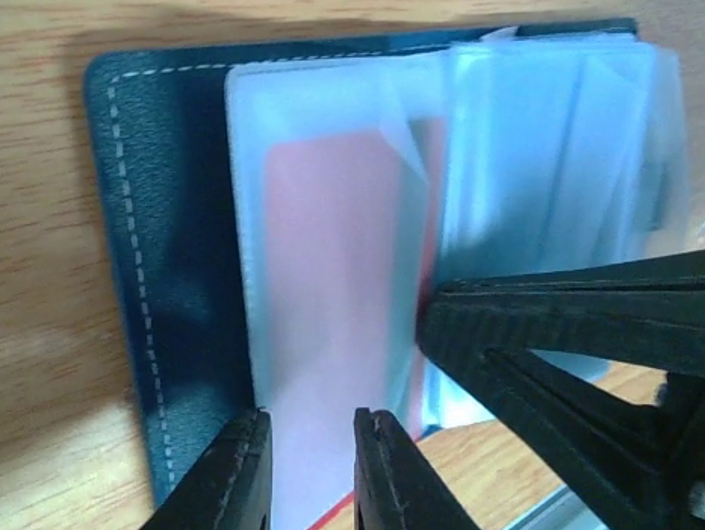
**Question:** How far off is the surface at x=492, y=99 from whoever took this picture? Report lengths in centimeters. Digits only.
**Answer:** 13.3

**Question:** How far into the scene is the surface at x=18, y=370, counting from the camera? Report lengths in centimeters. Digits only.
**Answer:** 9.1

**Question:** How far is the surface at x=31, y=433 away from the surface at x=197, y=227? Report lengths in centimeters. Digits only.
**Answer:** 4.4

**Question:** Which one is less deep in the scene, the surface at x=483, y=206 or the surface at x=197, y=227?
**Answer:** surface at x=197, y=227

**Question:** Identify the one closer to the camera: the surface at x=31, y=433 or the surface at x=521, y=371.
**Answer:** surface at x=31, y=433

